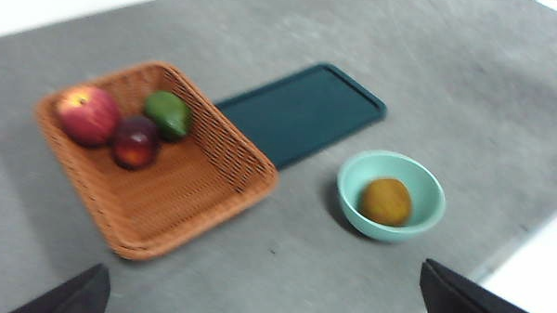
### Must the end effector translate rightward to align with the brown wicker basket at (209,176)?
No

### sideways move needed to align with the mint-green ribbed bowl at (368,166) in inches? Reply in plain English.
It comes to 5.0 in right.

### If I'm looking through this camera, how far away is the brown wicker basket at (209,176) in inches? Reply in plain English.
Approximately 21.6 in.

### Distance from the jaw tips to the mint-green ribbed bowl at (368,166) along the approach axis in inches? Reply in plain English.
About 15.8 in along the axis.

